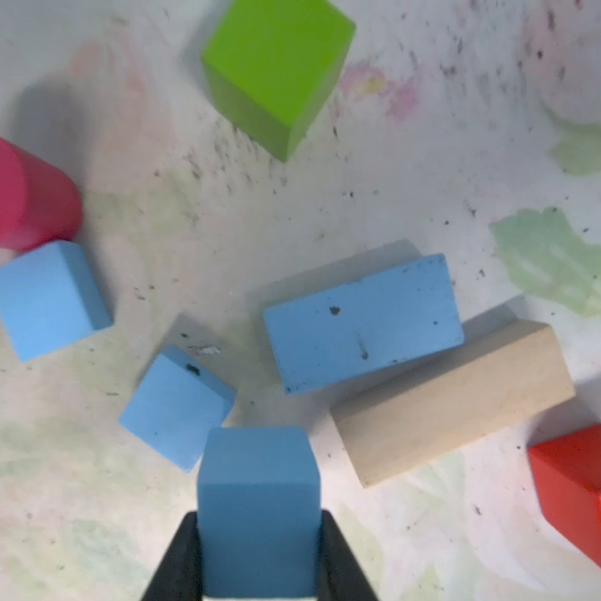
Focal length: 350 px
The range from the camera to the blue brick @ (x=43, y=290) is 12cm.
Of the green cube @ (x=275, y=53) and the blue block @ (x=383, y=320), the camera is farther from the blue block.
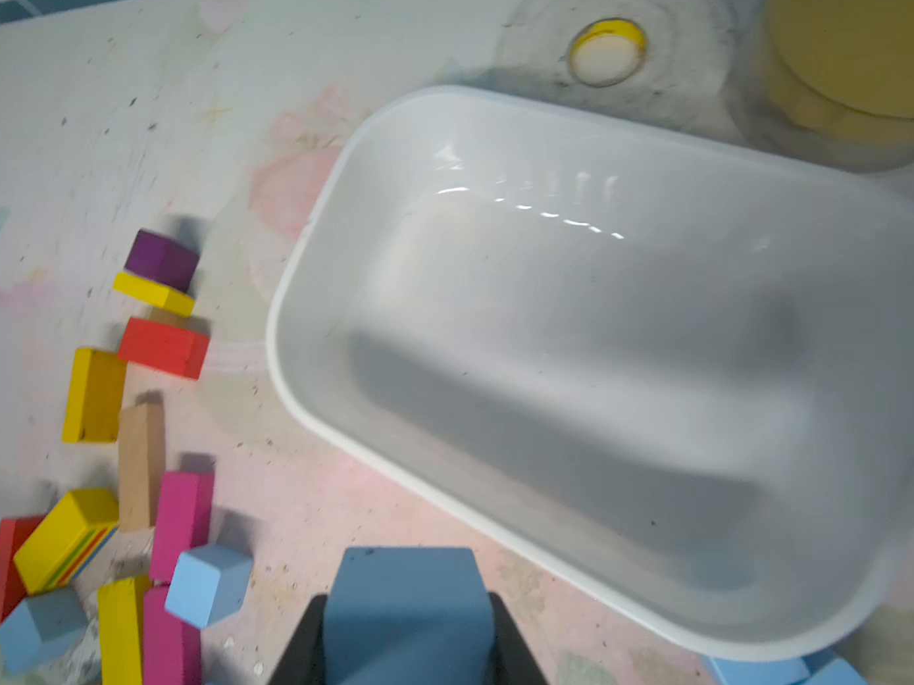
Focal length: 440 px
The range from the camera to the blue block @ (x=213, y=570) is 25cm.
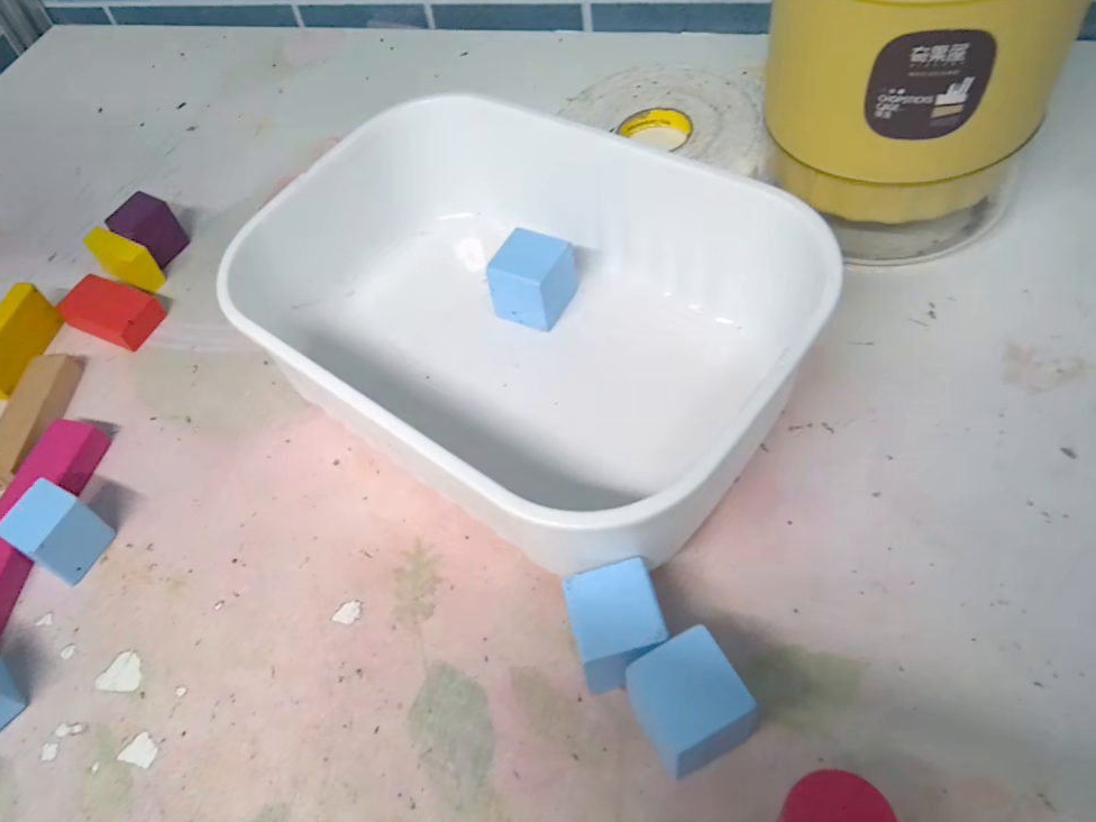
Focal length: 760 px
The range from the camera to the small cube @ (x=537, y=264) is 35cm.
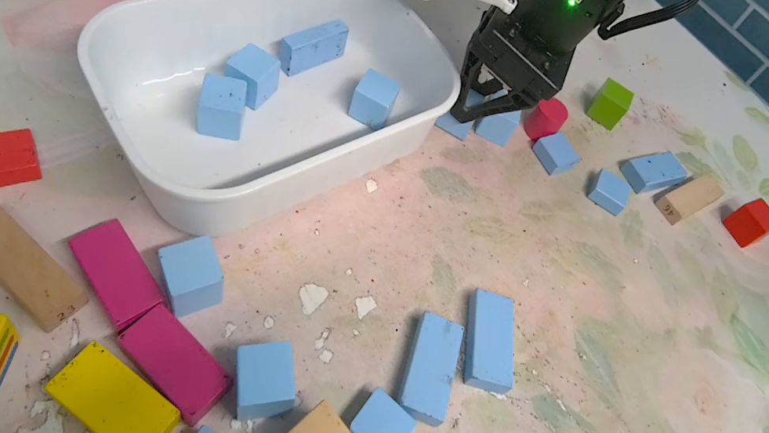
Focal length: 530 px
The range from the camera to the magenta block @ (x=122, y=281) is 30cm.
